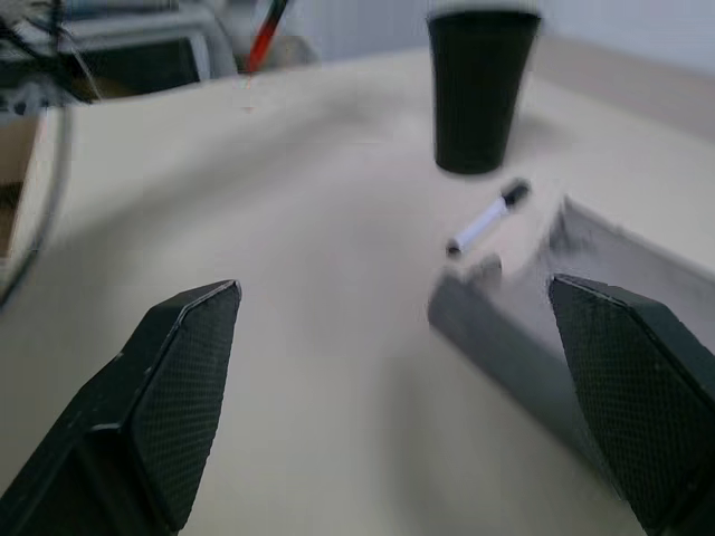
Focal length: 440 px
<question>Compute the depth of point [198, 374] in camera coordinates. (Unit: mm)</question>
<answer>75mm</answer>
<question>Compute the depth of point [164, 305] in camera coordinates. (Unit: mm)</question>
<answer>77mm</answer>
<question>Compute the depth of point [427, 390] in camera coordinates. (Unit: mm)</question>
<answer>207mm</answer>
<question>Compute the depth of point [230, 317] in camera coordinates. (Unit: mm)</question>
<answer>95mm</answer>
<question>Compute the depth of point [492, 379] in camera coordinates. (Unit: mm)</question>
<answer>207mm</answer>
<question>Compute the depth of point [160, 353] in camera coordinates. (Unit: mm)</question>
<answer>64mm</answer>
